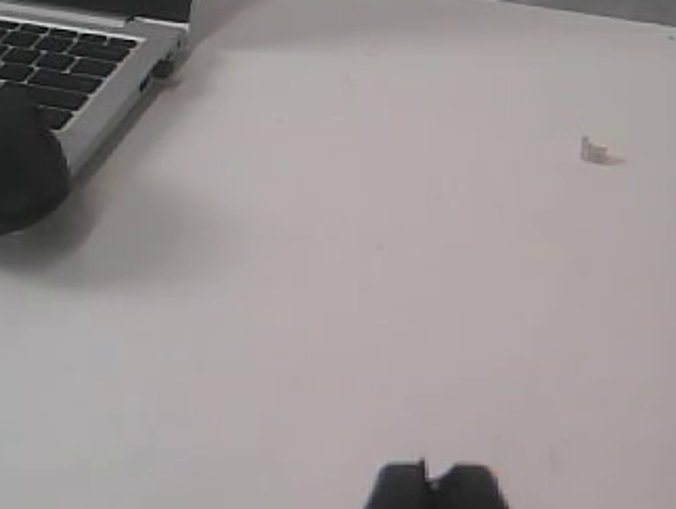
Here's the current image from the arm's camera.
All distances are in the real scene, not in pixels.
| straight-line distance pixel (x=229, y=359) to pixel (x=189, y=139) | 16 centimeters |
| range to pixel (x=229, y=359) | 39 centimeters |
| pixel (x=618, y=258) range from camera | 45 centimeters |
